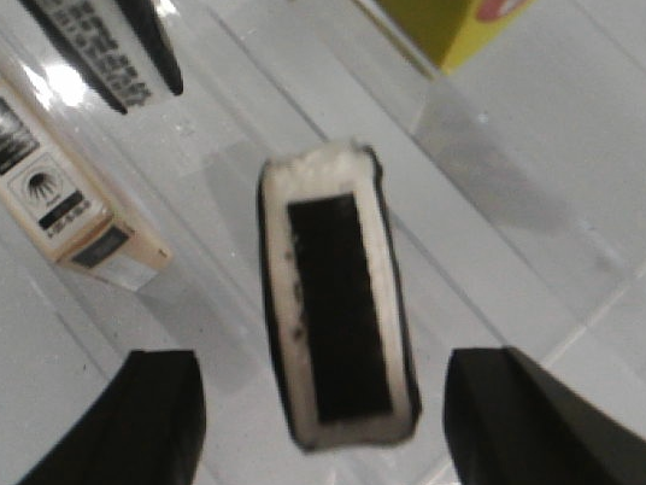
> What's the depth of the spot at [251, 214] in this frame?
0.267 m
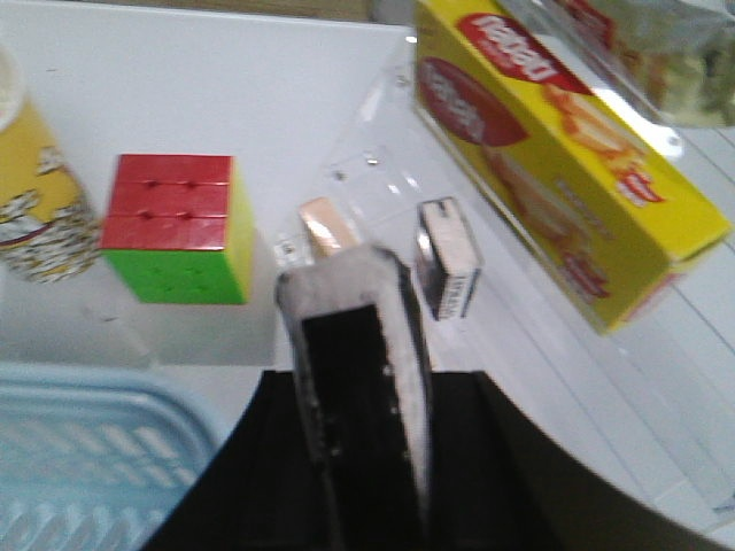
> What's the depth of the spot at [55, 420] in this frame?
0.272 m
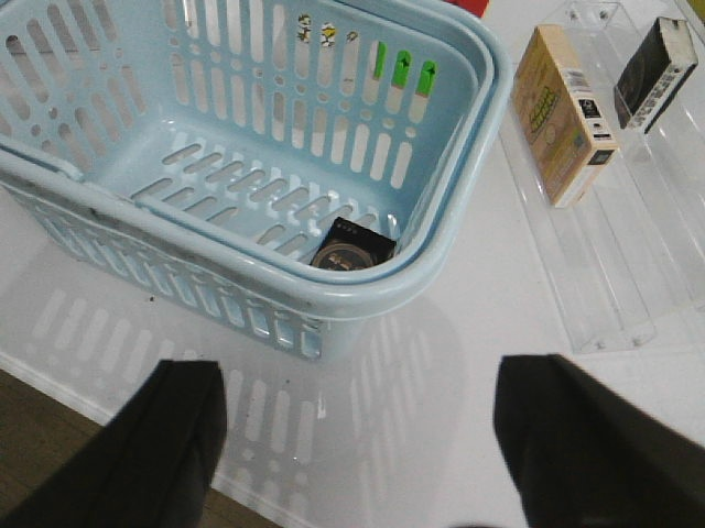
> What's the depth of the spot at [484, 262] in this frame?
0.474 m
